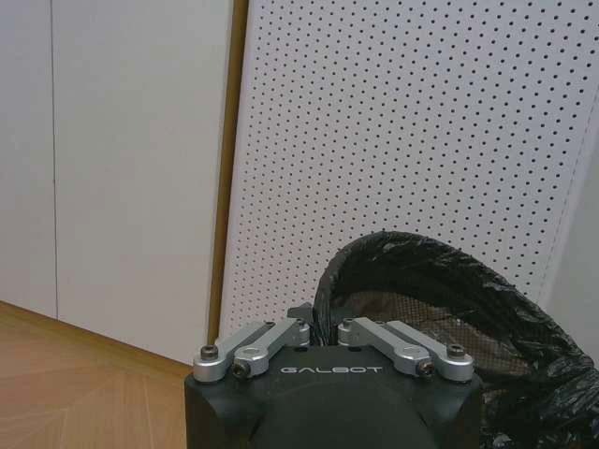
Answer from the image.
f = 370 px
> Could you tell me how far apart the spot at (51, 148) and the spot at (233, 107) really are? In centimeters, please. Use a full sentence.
The 3D distance between the spot at (51, 148) and the spot at (233, 107) comes to 43.9 cm.
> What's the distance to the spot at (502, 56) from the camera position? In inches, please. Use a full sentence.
The camera is separated from the spot at (502, 56) by 20.5 in.
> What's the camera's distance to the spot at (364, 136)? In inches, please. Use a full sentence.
The depth of the spot at (364, 136) is 23.7 in.
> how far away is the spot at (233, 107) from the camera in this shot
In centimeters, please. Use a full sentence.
From where the picture was taken, the spot at (233, 107) is about 68.1 cm away.
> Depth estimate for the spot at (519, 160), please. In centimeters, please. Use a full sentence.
The spot at (519, 160) lies at roughly 53.5 cm from the camera.
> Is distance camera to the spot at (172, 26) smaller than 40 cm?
no
